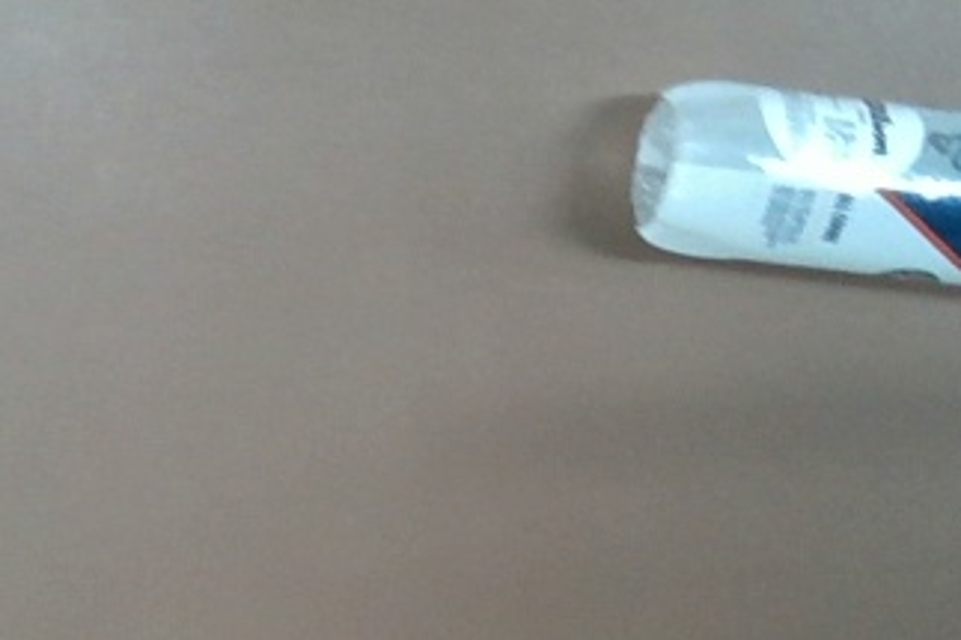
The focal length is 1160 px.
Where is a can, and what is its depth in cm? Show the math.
Pixel: (748, 171)
Edges: (901, 275), (920, 109)
Size in the image = sqrt((920 - 901)^2 + (275 - 109)^2) = 167 px
Real size ≈ 6.9 cm
Distance = focal length * real size / size in the image = 1160 * 6.9 / 167 = 47.9 cm
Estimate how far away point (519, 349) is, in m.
0.570
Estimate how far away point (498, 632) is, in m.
0.611
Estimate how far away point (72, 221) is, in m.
0.559
